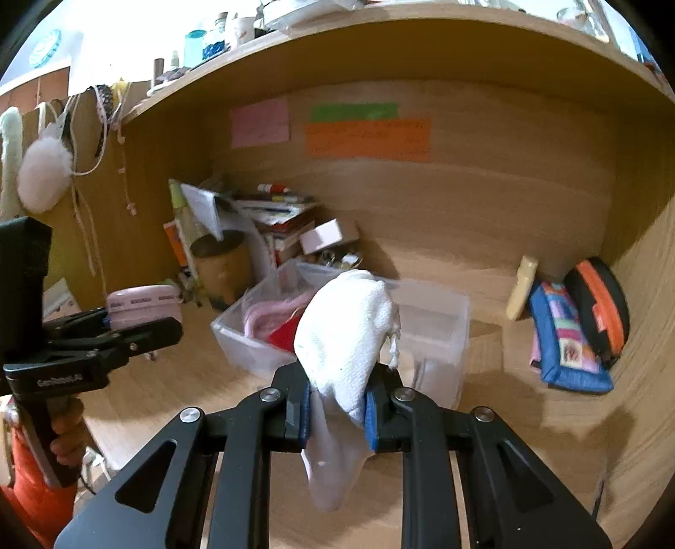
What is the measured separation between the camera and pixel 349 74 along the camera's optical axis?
277 millimetres

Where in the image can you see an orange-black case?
(599, 308)

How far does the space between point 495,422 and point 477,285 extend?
391mm

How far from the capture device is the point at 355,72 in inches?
10.44

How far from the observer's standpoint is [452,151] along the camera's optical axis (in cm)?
31.4

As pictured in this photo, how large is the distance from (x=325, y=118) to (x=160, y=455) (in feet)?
1.48

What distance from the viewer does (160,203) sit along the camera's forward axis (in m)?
0.42

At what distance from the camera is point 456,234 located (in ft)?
1.23

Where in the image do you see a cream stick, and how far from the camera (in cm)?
(521,287), 30.9 cm

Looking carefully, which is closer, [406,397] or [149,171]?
[406,397]

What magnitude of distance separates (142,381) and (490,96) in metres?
0.63

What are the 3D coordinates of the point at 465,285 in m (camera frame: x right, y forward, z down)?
(0.225, 0.406, 0.009)

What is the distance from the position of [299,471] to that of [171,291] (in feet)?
0.63

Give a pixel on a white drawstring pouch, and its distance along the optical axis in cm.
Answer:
(346, 338), 9.0 cm

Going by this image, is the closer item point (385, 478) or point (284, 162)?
point (385, 478)

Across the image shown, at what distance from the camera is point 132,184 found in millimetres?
348

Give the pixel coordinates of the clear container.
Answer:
(435,334)

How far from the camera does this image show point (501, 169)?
0.29 meters

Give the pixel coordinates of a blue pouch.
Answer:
[565,338]

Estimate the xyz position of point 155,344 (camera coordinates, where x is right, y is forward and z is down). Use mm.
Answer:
(-116, 135, 41)

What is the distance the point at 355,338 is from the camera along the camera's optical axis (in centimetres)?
8.8

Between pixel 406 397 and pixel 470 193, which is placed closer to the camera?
pixel 406 397
